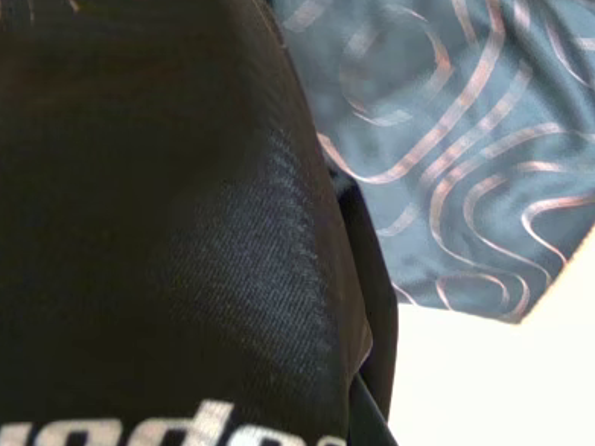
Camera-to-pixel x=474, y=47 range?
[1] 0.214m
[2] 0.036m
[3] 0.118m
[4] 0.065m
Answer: [1] 0.214m
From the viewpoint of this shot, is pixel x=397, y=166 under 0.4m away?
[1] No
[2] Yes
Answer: [2] Yes
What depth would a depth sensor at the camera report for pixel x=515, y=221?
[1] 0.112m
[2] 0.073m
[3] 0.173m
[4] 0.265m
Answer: [4] 0.265m
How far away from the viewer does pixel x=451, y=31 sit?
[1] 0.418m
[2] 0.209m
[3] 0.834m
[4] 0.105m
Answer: [2] 0.209m
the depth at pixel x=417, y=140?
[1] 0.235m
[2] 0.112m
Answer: [1] 0.235m
